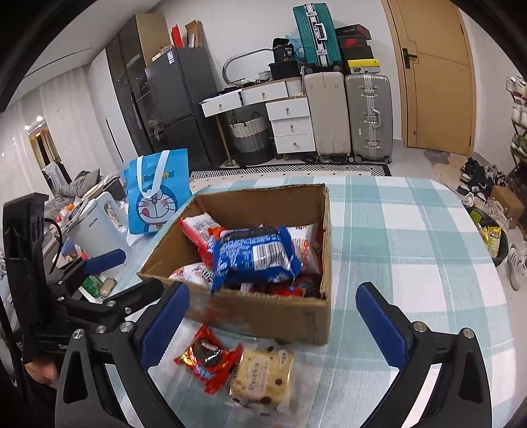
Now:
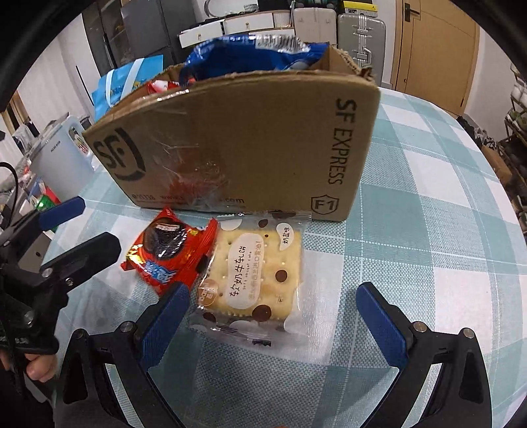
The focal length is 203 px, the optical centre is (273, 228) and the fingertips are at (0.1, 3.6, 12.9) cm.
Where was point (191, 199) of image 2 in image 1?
[223, 325]
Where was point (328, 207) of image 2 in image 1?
[312, 340]
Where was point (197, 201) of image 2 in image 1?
[227, 327]
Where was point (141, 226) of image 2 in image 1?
[187, 332]
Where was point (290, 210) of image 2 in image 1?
[287, 341]
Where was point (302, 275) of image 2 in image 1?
[292, 380]
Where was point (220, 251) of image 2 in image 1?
[243, 363]
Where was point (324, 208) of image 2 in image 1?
[309, 340]
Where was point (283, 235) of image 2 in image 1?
[281, 358]
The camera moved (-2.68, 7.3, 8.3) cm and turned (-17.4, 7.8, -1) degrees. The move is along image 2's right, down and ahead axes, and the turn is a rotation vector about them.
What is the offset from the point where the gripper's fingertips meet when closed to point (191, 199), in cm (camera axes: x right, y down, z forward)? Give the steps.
In image 1: (223, 325)
Lens distortion: too large to triangulate
Depth by eye ≈ 15.6 cm
Right of the camera ≈ -6.7 cm
Down from the camera ≈ -2.3 cm
From the fingertips = (right, down, depth) - fingertips = (-6.7, -2.3, 15.6) - (0.1, 3.6, 12.9) = (-6.8, -5.9, 2.7) cm
Between the fingers? no
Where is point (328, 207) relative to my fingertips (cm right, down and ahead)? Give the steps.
In image 1: (312, 340)
Lens distortion: too large to triangulate
Depth by eye ≈ 13.9 cm
Right of the camera = (x - centre x) * depth / focal length = (328 - 273) * 13.9 / 203 = 3.8 cm
Down from the camera = (y - centre y) * depth / focal length = (207 - 228) * 13.9 / 203 = -1.4 cm
From the fingertips = (right, down, depth) - fingertips = (3.8, -1.4, 13.9) - (0.1, 3.6, 12.9) = (3.7, -5.0, 1.0) cm
Between the fingers? no
